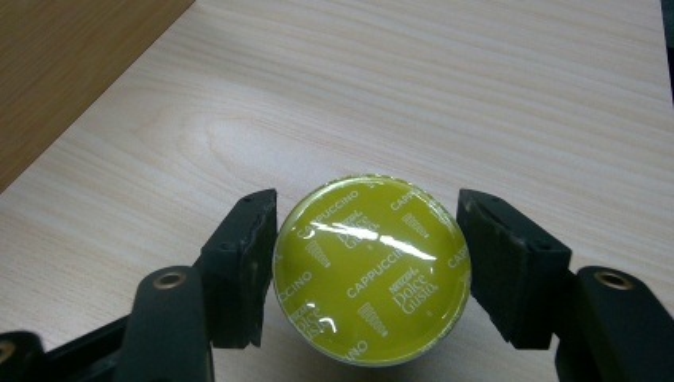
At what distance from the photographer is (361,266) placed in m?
0.078

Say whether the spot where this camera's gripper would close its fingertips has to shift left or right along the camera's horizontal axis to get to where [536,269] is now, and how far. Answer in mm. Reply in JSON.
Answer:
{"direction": "right", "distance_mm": 30}

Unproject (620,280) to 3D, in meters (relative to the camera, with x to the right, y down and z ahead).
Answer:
(0.052, 0.017, 0.063)

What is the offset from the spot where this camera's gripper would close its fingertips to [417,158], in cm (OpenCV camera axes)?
(2.8, -2.1, 4.5)

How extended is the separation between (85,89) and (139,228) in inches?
3.03

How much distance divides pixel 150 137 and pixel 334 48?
10.7 centimetres

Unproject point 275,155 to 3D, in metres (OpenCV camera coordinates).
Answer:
(-0.027, -0.016, 0.156)

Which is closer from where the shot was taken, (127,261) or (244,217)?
(244,217)

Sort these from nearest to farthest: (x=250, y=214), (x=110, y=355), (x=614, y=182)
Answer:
(x=110, y=355) → (x=250, y=214) → (x=614, y=182)

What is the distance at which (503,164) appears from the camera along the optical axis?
0.158 metres

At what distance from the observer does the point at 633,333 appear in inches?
2.01

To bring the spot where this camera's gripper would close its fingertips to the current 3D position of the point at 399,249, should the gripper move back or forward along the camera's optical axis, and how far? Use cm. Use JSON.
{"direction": "back", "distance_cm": 3.3}

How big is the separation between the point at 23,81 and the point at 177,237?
86mm

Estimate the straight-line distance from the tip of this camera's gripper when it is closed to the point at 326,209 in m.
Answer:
0.030

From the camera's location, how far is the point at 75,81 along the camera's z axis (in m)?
0.155

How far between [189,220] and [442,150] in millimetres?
115

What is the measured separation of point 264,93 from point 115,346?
0.447 feet

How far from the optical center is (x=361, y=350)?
72 millimetres

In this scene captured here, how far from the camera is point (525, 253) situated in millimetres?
67

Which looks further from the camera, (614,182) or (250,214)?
(614,182)

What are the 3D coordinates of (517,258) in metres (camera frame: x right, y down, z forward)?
(0.037, 0.014, 0.070)

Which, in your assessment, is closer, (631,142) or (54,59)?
(54,59)

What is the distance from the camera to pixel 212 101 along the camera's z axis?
0.560 feet

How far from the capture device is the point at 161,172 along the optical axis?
0.149 metres

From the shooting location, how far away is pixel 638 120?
0.574 feet

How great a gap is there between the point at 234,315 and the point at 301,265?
1.8 cm

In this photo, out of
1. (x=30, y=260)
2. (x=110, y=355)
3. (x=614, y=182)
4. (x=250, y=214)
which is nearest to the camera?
(x=110, y=355)
